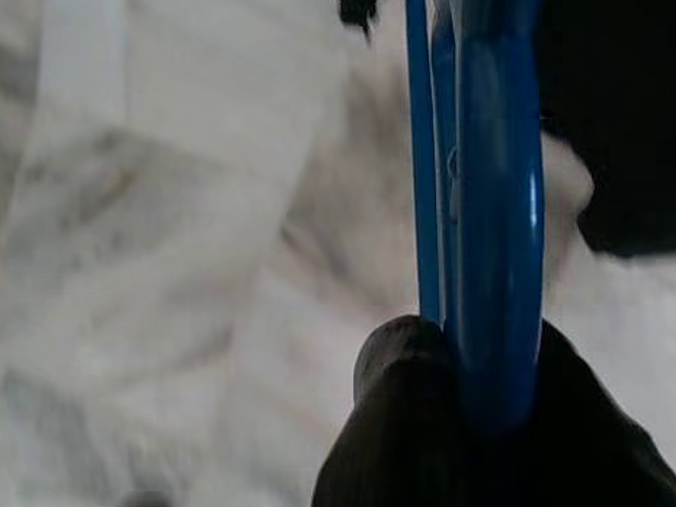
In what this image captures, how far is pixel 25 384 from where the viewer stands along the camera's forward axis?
0.722 m

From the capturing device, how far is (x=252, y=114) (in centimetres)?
72.3

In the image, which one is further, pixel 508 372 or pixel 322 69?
pixel 322 69

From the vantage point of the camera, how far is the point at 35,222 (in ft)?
2.479

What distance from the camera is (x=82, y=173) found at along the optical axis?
75.4 cm

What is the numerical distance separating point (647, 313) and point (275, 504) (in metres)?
0.461

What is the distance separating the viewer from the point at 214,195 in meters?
0.716

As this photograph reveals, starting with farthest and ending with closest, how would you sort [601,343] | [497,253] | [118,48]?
[118,48] → [601,343] → [497,253]

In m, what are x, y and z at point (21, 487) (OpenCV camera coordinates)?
(-0.374, 0.278, 0.702)

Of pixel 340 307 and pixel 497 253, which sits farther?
pixel 340 307

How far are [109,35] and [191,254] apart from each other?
31.8cm

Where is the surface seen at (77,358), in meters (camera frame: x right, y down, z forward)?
(-0.311, 0.126, 0.715)

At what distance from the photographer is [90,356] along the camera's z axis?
0.712 meters

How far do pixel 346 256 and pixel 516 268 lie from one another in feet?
2.025

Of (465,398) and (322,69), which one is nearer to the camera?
(465,398)

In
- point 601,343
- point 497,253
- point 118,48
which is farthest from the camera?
point 118,48

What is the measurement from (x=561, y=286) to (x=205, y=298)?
16.10 inches

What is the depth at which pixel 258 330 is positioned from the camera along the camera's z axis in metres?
0.681

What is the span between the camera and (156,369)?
2.278 feet

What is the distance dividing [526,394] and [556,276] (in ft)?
2.000

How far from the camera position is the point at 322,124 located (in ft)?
2.314

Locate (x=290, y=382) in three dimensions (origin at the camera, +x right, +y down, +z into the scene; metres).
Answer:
(-0.054, 0.148, 0.665)

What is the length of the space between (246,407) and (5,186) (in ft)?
1.399
